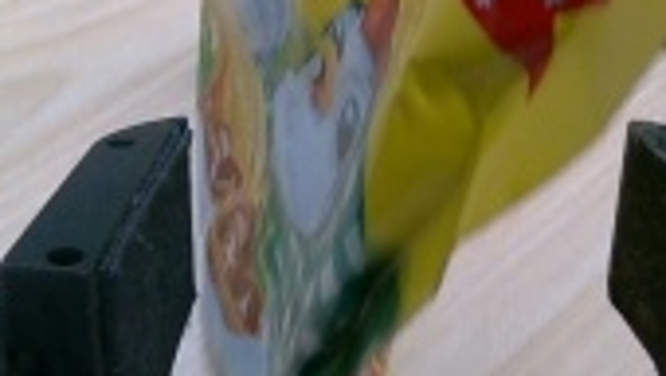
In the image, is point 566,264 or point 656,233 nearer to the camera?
point 656,233

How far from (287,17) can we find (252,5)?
1.6 centimetres

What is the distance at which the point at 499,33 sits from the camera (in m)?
0.072

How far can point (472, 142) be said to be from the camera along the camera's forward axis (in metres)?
0.078

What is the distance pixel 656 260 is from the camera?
9.8cm

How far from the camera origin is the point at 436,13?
0.258 ft

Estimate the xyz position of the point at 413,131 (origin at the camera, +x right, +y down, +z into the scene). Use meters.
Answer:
(0.008, -0.005, 0.082)

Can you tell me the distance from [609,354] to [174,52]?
13.9cm

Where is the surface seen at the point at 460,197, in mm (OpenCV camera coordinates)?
(12, 1, 79)

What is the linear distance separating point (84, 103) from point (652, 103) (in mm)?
158

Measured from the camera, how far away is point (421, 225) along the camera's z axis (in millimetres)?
86

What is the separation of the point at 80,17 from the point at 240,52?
0.119 meters

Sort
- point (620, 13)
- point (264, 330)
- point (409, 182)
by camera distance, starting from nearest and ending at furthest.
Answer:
point (620, 13) → point (409, 182) → point (264, 330)

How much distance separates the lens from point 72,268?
0.246 ft

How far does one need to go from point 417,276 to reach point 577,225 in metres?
0.137

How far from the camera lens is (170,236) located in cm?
9.6

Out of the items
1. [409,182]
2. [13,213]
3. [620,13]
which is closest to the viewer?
[620,13]

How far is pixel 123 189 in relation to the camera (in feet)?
0.291

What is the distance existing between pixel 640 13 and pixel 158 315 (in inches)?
2.25

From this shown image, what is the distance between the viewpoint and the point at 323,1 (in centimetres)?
11.1

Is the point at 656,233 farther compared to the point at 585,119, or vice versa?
the point at 656,233

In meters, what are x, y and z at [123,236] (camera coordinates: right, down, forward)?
(-0.020, 0.005, 0.081)

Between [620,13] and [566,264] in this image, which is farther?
[566,264]
